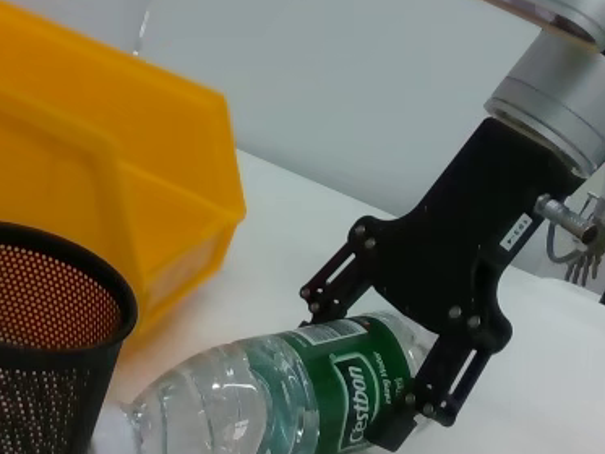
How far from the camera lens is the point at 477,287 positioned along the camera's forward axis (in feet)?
1.419

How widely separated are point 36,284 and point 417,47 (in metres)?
0.533

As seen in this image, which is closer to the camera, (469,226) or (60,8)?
(469,226)

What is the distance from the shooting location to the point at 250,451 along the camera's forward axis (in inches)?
15.79

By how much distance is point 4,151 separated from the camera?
0.445m

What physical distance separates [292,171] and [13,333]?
53.5cm

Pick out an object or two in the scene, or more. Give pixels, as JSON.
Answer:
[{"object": "clear bottle", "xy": [252, 412]}]

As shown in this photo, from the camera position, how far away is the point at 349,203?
2.738 feet

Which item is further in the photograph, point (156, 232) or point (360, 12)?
point (360, 12)

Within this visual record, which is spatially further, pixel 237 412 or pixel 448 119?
pixel 448 119

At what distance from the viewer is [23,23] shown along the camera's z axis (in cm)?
56.9

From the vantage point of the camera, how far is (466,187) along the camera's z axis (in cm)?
43.6

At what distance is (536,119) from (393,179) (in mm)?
451

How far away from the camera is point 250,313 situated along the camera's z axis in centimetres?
59.0

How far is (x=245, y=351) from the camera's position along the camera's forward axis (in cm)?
41.7

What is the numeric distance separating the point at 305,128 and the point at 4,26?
0.349 m

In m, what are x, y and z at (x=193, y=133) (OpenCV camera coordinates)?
(-0.062, -0.053, 0.558)

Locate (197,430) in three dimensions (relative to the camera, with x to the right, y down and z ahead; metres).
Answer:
(-0.042, 0.080, 0.395)
